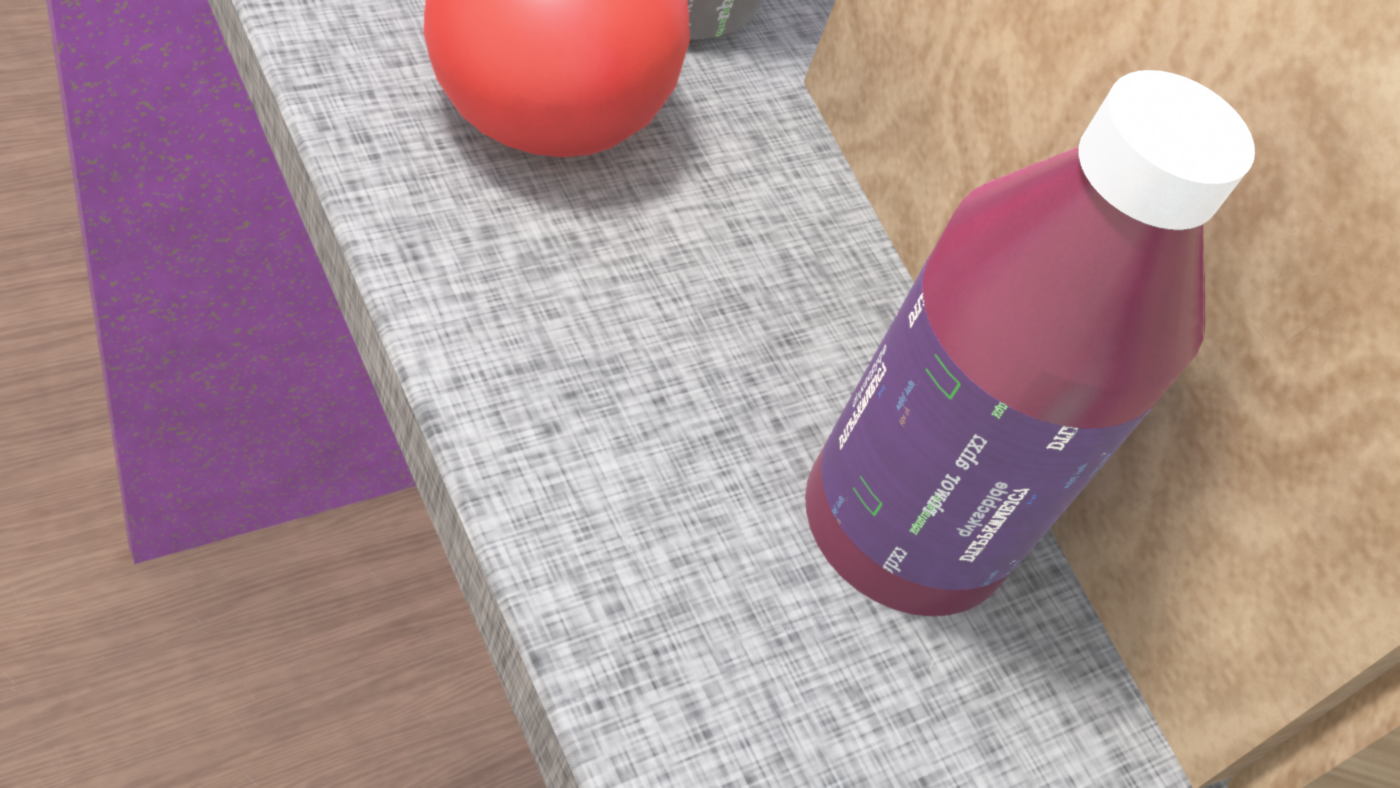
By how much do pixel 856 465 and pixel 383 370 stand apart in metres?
0.133

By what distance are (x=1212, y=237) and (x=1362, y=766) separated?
0.122 meters

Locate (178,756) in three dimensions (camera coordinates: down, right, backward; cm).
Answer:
(30.8, -44.3, -122.6)

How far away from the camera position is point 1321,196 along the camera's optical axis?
0.978 feet

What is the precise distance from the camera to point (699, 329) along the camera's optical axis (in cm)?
41.4

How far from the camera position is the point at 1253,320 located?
1.053 ft

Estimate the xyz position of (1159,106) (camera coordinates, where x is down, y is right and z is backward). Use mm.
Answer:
(-56, 89, -278)

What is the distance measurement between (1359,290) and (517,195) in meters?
0.234

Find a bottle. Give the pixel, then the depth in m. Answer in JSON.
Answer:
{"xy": [1027, 351], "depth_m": 0.294}

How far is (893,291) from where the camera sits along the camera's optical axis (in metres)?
0.441

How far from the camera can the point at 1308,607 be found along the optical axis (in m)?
0.320

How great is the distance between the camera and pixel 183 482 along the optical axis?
4.083ft

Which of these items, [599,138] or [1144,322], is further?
[599,138]

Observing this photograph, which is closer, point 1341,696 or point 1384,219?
point 1384,219

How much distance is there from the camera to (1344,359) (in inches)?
11.80

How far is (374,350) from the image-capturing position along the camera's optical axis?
0.397 m

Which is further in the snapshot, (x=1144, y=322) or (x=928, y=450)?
(x=928, y=450)

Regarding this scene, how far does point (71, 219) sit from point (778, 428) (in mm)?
1326
